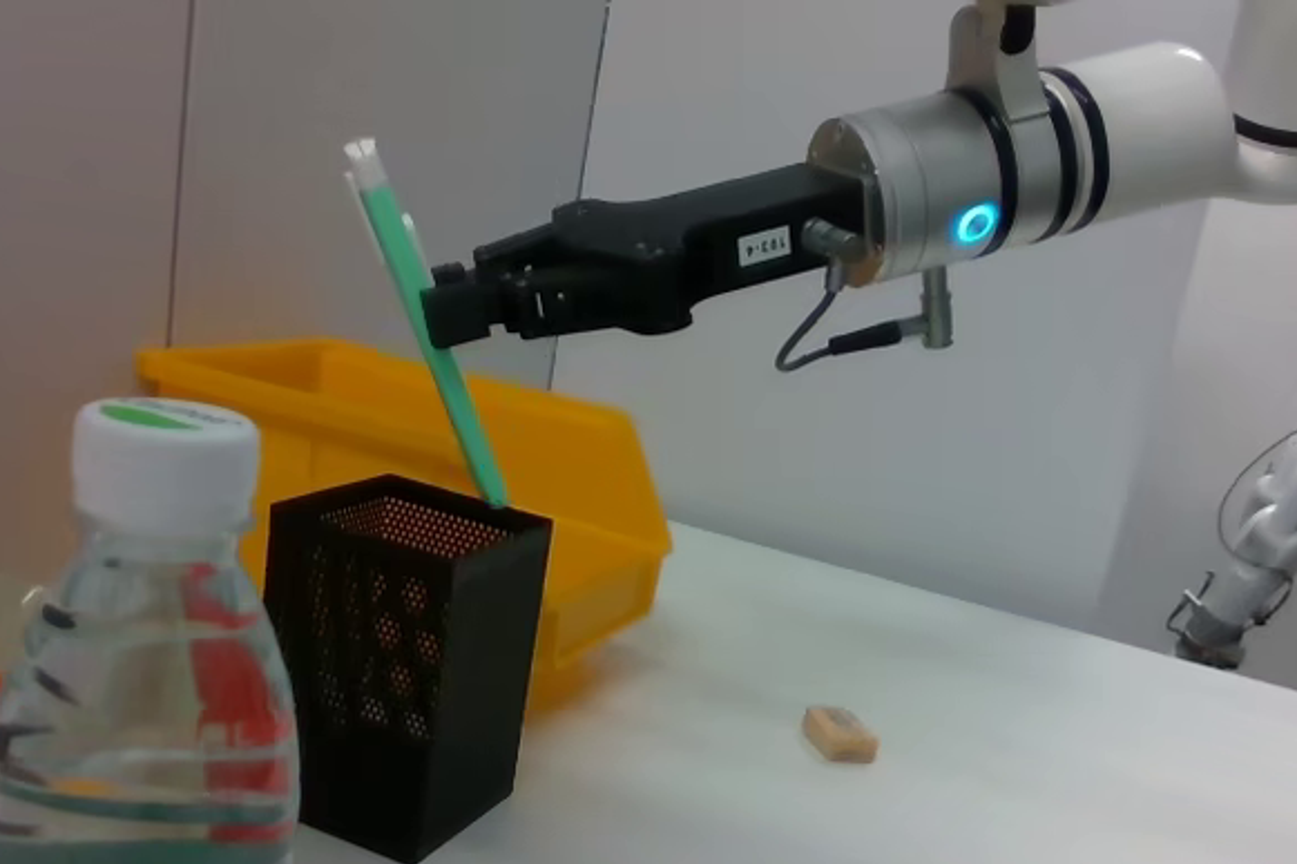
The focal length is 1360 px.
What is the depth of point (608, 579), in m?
0.600
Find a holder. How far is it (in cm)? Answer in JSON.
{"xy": [411, 659], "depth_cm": 43.7}
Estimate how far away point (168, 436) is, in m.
0.232
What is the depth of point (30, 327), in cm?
54.9
